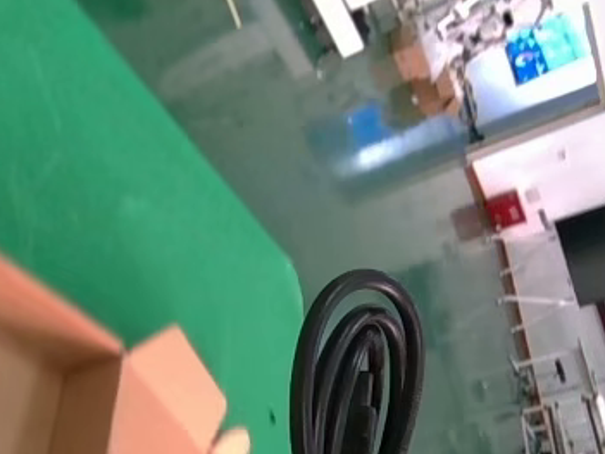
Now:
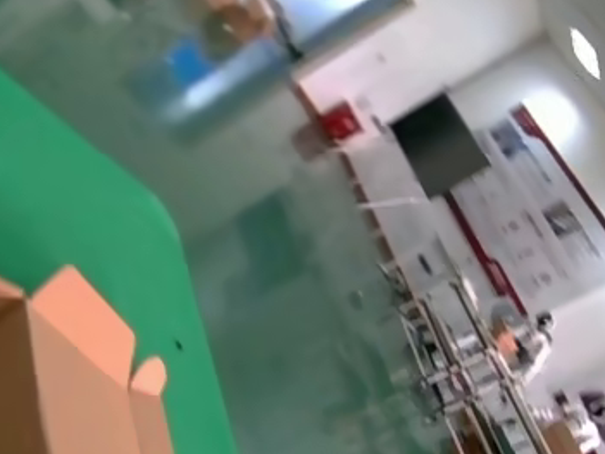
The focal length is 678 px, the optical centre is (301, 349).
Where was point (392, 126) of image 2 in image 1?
[557, 224]
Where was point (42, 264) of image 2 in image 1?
[155, 317]
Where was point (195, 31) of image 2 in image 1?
[382, 98]
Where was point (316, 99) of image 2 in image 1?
[486, 182]
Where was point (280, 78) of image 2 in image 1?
[454, 156]
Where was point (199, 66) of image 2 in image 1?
[377, 130]
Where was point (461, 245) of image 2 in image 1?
[603, 361]
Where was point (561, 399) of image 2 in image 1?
out of view
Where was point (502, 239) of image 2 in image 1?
out of view
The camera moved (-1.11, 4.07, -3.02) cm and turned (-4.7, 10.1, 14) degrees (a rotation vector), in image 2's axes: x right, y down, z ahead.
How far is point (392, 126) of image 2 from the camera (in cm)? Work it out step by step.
Match in image 1: (557, 224)
Lens distortion: small
Without the rotation = (557, 224) rotated by (4.7, -10.1, -14) degrees = (390, 130)
Shift in y = 130 - 126 = 4 px, too small to triangulate
Depth by eye ≈ 643.5 cm
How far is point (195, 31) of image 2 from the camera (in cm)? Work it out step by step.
Match in image 1: (382, 98)
Lens distortion: small
Without the rotation = (382, 98) rotated by (4.7, -10.1, -14) degrees = (191, 34)
Shift in x = 191 - 195 = -4 px, too small to triangulate
Depth by eye ≈ 485.9 cm
